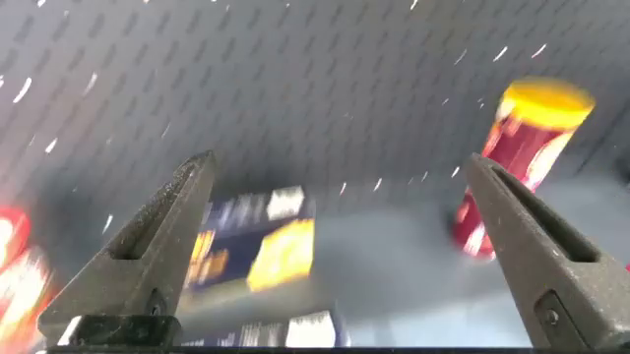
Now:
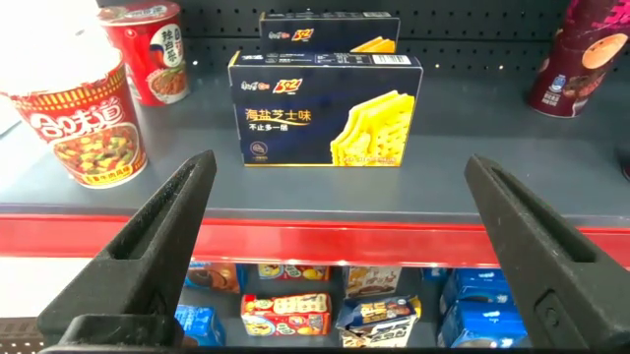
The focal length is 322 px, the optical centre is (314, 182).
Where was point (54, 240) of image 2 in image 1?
out of view
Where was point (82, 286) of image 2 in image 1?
on the gripper
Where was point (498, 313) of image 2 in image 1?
out of view
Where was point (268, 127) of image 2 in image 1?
out of view
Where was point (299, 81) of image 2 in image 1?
out of view
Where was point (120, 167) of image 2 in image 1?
out of view
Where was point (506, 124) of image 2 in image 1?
[434, 282]
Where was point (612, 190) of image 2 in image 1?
out of view
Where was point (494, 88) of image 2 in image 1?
[415, 214]
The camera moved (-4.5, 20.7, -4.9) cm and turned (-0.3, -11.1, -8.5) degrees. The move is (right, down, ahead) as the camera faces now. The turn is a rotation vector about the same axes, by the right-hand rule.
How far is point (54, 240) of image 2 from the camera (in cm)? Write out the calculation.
Same point in image 1: out of view, so can't triangulate
Estimated depth: about 28.7 cm
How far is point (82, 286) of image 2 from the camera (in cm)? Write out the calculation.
Same point in image 1: it moves with the camera, so can't triangulate
Estimated depth: about 6.8 cm
